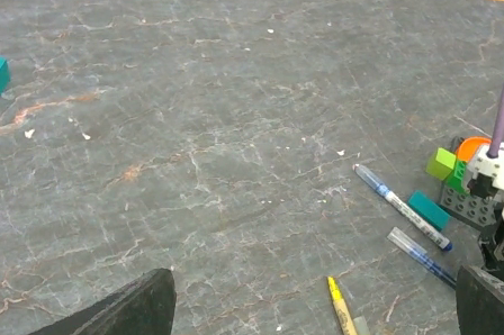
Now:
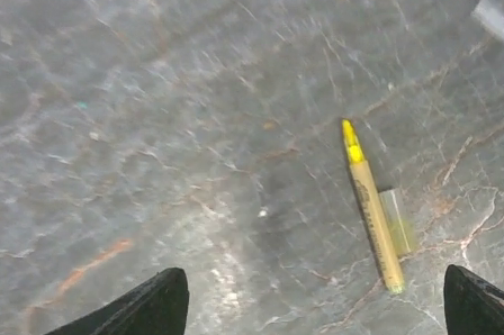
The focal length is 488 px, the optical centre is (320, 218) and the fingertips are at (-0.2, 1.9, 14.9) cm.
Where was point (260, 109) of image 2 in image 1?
[278, 266]
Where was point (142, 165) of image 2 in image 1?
[201, 290]
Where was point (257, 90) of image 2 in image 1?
[276, 256]
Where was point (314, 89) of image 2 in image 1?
[309, 259]
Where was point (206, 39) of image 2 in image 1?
[248, 225]
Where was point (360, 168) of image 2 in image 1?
[340, 302]
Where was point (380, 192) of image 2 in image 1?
[353, 318]
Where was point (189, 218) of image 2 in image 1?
[230, 327]
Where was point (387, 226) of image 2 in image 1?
out of view
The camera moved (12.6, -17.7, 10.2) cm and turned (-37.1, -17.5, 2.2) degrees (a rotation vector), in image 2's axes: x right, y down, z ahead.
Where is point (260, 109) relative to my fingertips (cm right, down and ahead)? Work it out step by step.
Match in image 1: (278, 266)
Lens distortion: small
Corrected for the turn = (278, 266) rotated by (37.1, 17.5, -2.2) degrees = (436, -88)
Disparity in y = -88 − 109 = -197 px
Pixels from centre = -88 − 218 = -306 px
Depth = (focal length × move down − pixels from centre × move ahead) / disparity = (488 × (-17.7) − (-306) × 10.2) / (-197) = (-8637.6 − (-3121.2)) / (-197) = -5516.4 / (-197) = 28.0 cm
Right of the camera = (x − centre x) × depth / focal length = (260 − 320) × 28.0 / 488 = -3.4 cm
Down from the camera = (y − centre y) × depth / focal length = (109 − 218) × 28.0 / 488 = -6.3 cm
Offset = (right, down, depth) − fingertips = (-3.4, -6.3, 28.0) − (-0.2, 1.9, 14.9) = (-3.2, -8.2, 13.1) cm
Between the fingers? no
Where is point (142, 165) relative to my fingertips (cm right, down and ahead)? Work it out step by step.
Match in image 1: (201, 290)
Lens distortion: small
Corrected for the turn = (201, 290) rotated by (37.1, 17.5, -2.2) degrees = (349, -47)
Disparity in y = -47 − 165 = -212 px
Pixels from centre = -47 − 218 = -265 px
Depth = (focal length × move down − pixels from centre × move ahead) / disparity = (488 × (-17.7) − (-265) × 10.2) / (-212) = (-8637.6 − (-2703)) / (-212) = -5934.6 / (-212) = 28.0 cm
Right of the camera = (x − centre x) × depth / focal length = (142 − 320) × 28.0 / 488 = -10.2 cm
Down from the camera = (y − centre y) × depth / focal length = (165 − 218) × 28.0 / 488 = -3.0 cm
Offset = (right, down, depth) − fingertips = (-10.2, -3.0, 28.0) − (-0.2, 1.9, 14.9) = (-10.0, -4.9, 13.1) cm
Between the fingers? no
